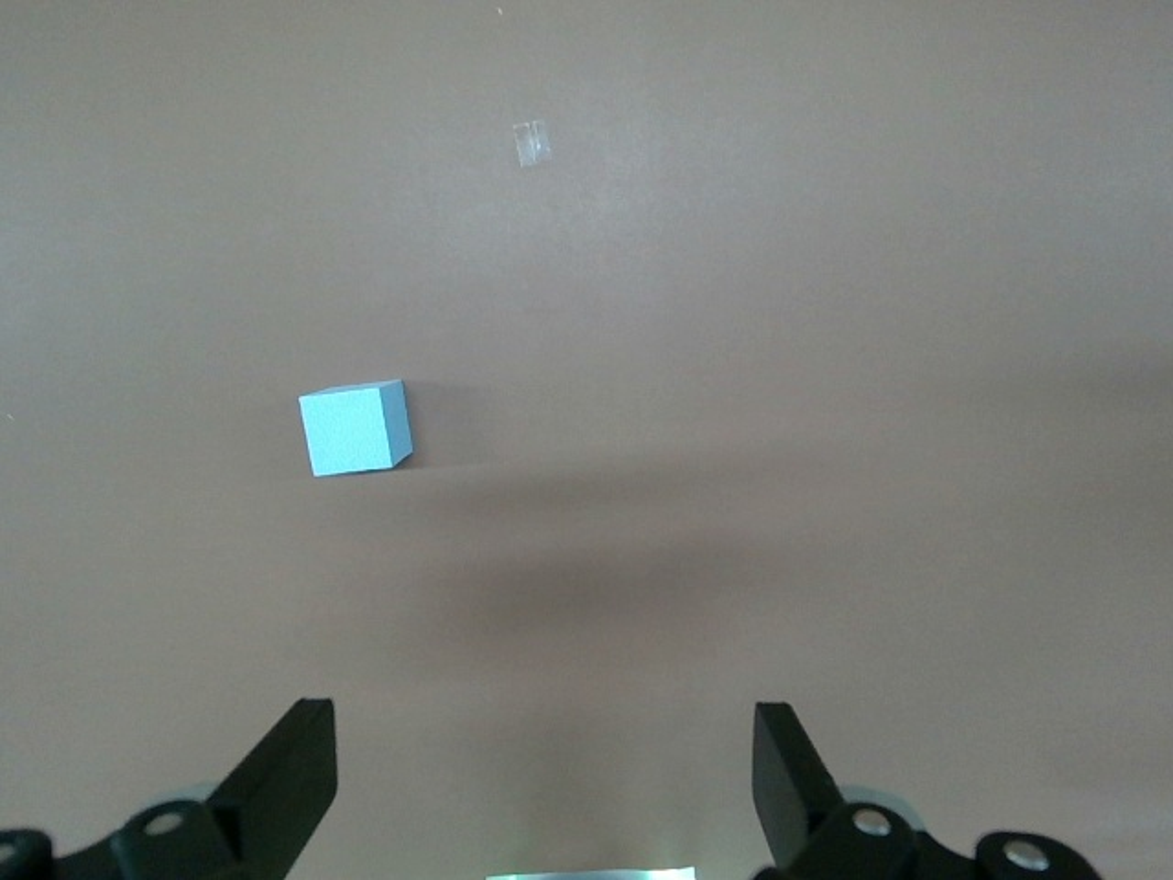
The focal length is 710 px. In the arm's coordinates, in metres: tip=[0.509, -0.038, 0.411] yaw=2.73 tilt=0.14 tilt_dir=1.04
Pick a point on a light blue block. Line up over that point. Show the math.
Light blue block: pixel (356, 426)
Going straight down, the gripper lands at: (587, 410)
Offset right in the image ≈ -0.166 m
Offset up in the image ≈ 0.002 m
Image right, in the arm's axes = (cos(yaw), sin(yaw)) = (cos(2.73), sin(2.73)) = (-0.916, 0.400)
Image up, in the arm's axes = (-sin(yaw), cos(yaw)) = (-0.400, -0.916)
Move = offset right · image right + offset up · image up = -0.166 · (-0.916, 0.400) + 0.002 · (-0.400, -0.916) = (0.151, -0.068) m
New position = tip + move = (0.509, -0.038) + (0.151, -0.068) = (0.660, -0.106) m
Distance to move = √(0.151² + (-0.068)²) = 0.166 m
Lined up already (within 0.02 m)? 0.166 ≥ 0.02, so no
